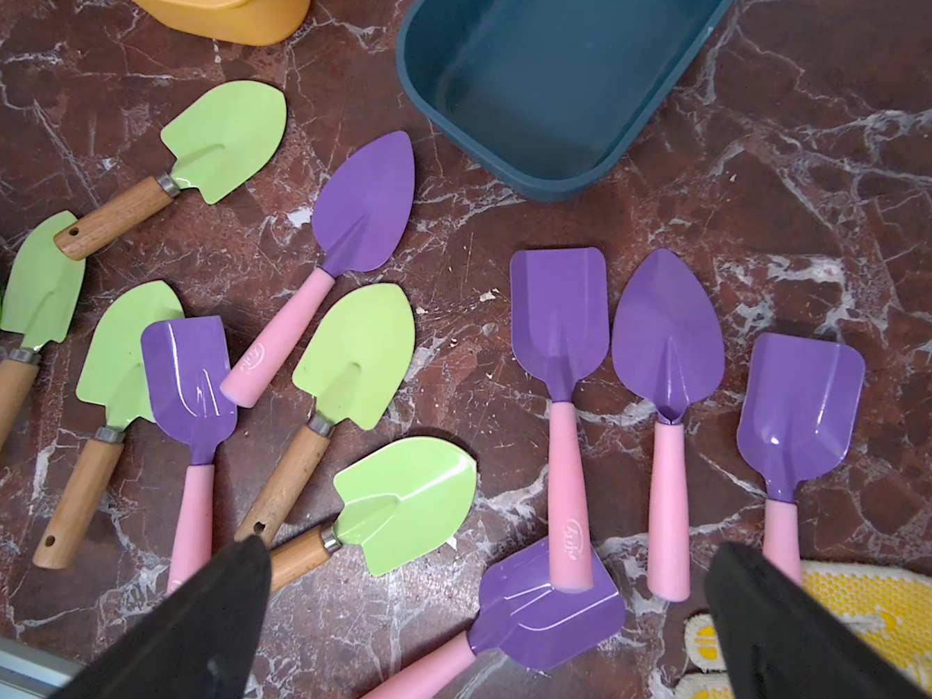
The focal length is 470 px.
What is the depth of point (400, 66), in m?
0.300
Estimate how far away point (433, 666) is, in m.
0.306
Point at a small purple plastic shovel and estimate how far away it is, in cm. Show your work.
Location: (803, 391)
Edges: (739, 446), (835, 467)
Size in pixels = sqrt((835 - 739)^2 + (467 - 446)^2) = 98 px
Real size ≈ 6.1 cm
Distance = focal length * real size / size in pixels = 470 * 6.1 / 98 = 29.3 cm
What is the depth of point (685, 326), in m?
0.312
